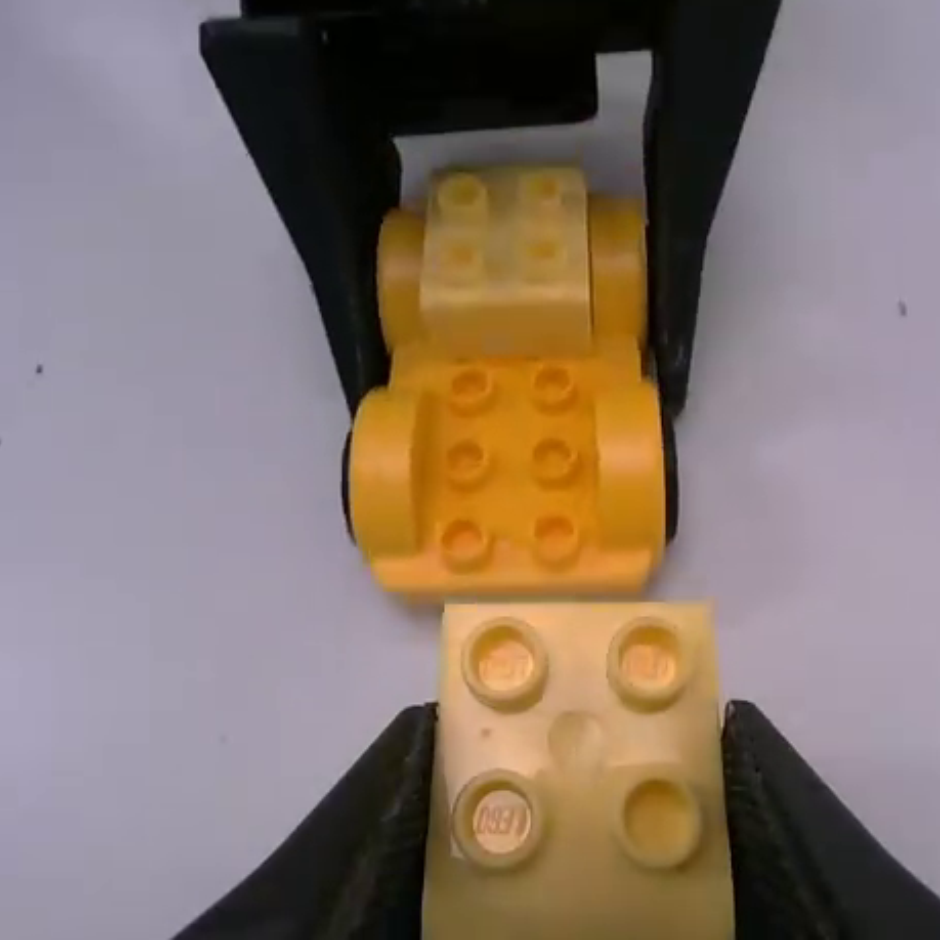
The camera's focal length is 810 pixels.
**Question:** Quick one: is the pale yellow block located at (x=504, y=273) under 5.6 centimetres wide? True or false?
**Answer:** True.

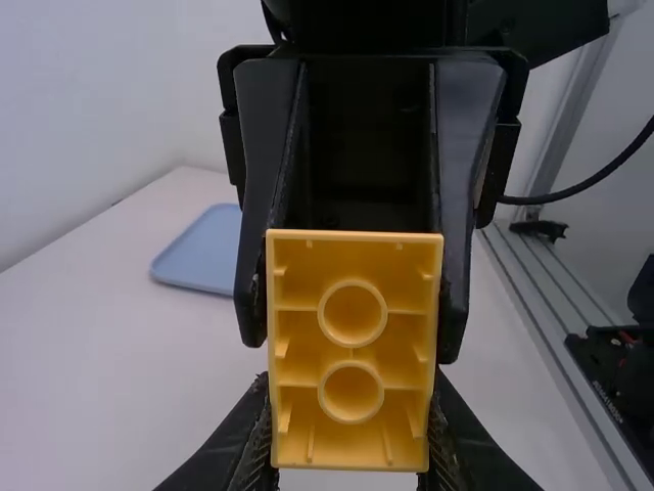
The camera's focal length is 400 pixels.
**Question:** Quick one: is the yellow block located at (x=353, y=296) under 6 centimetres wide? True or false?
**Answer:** True.

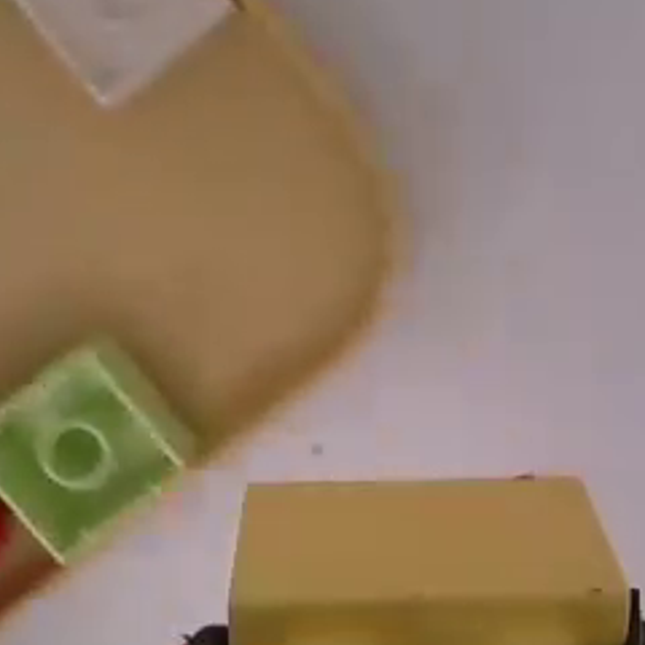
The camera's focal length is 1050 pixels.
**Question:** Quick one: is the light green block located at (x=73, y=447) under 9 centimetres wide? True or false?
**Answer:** True.

